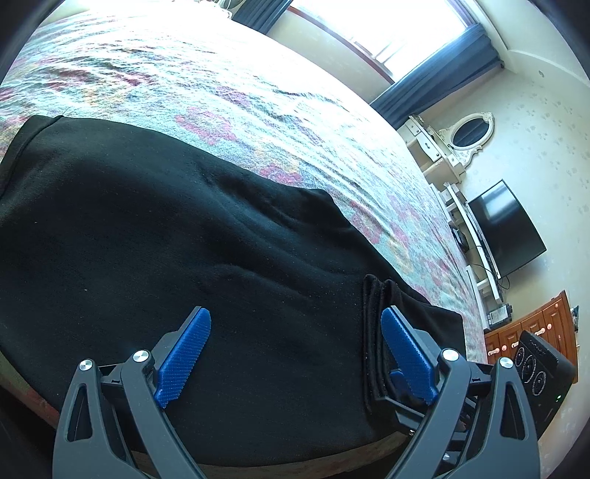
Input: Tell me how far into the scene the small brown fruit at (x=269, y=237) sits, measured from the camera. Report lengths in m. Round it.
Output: no small brown fruit visible
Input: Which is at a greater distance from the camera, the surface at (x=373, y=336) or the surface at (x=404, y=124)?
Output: the surface at (x=404, y=124)
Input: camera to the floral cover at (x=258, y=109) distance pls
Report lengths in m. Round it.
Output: 0.30 m
